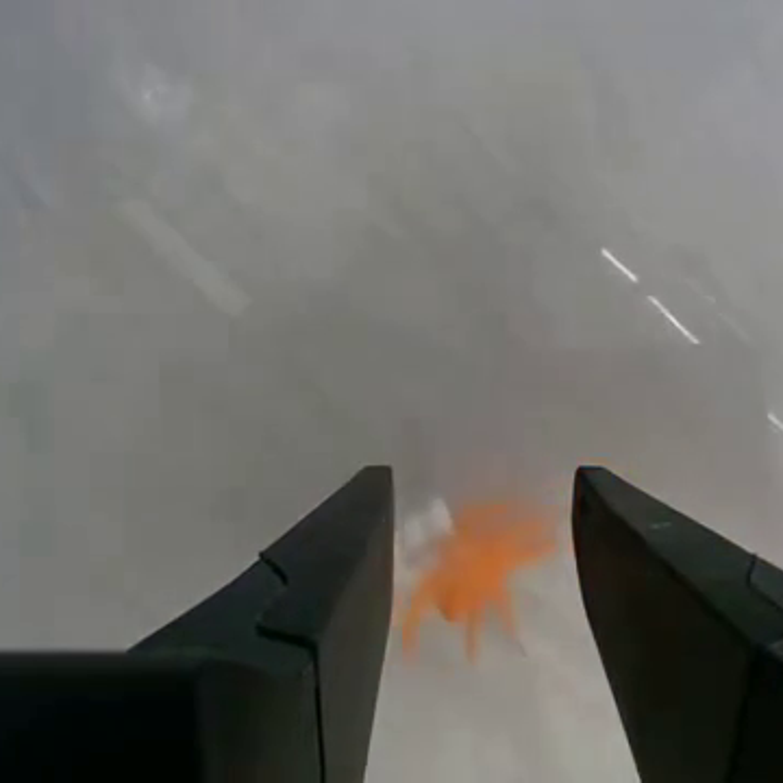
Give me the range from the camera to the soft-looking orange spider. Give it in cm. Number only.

13.1

